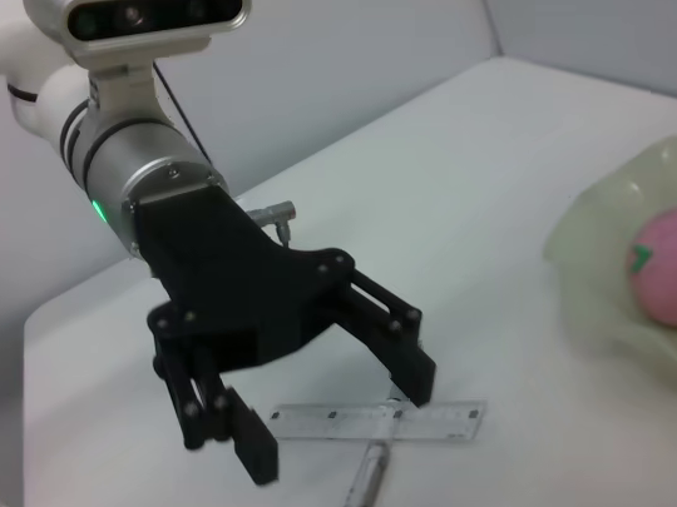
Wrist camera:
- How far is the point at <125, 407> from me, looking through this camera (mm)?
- Approx. 585 mm.
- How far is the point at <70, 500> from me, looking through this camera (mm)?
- Approx. 519 mm.
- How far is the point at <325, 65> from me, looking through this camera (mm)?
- Approx. 830 mm.
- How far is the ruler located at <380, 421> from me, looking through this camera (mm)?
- Approx. 453 mm.
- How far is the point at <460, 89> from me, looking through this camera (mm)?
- Approx. 842 mm.
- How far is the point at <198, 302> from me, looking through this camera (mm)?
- Approx. 300 mm.
